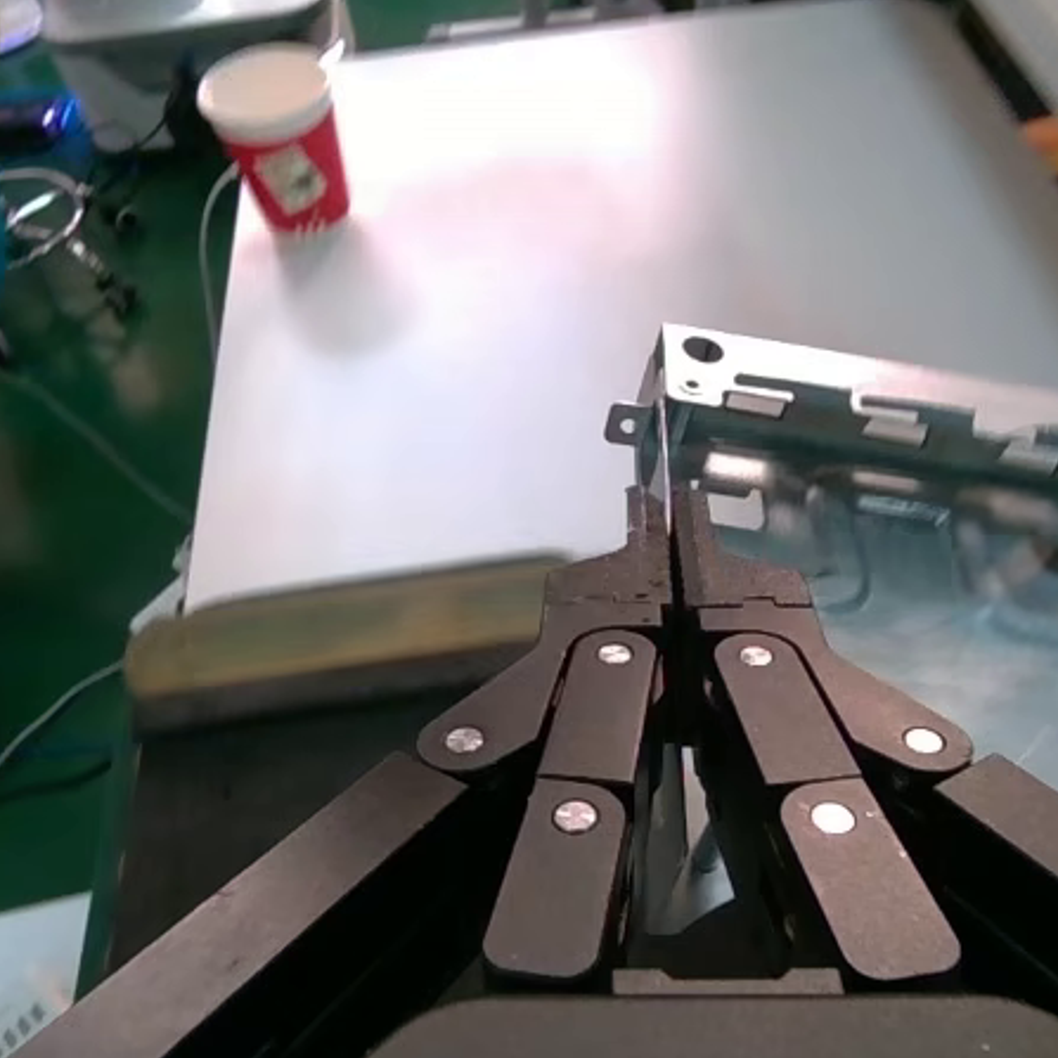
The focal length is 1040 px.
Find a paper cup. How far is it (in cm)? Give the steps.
Position in the image: (268, 100)
Opposite edges: (254, 49), (290, 230)
Apparent size = sqrt((290 - 254)^2 + (230 - 49)^2) = 185 px
True size: about 11.8 cm
Depth = focal length * true size / apparent size = 1040 * 11.8 / 185 = 66.3 cm
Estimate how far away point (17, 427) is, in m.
1.63
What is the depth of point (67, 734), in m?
1.28
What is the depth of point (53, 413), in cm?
164.5
